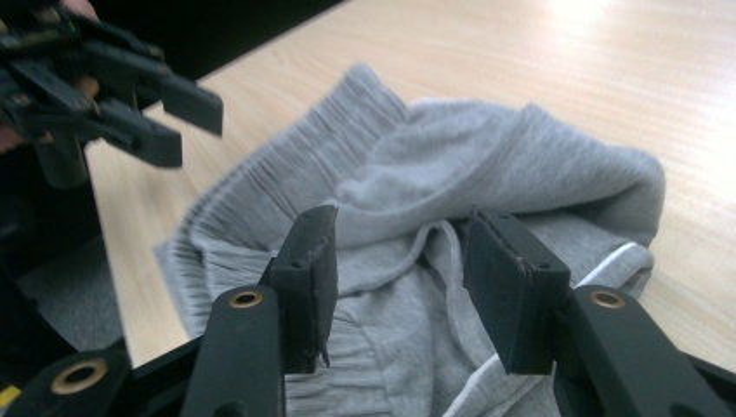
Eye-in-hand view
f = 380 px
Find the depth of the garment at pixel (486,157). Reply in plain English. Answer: Its depth is about 7.2 inches.
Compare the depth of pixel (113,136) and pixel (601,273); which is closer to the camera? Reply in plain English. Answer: Pixel (601,273).
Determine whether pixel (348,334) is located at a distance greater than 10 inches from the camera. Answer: No
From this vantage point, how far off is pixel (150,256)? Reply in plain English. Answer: 11.0 inches from the camera.
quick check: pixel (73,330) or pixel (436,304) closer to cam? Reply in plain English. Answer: Closer: pixel (436,304)
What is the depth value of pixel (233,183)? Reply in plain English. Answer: It's 9.0 inches away.
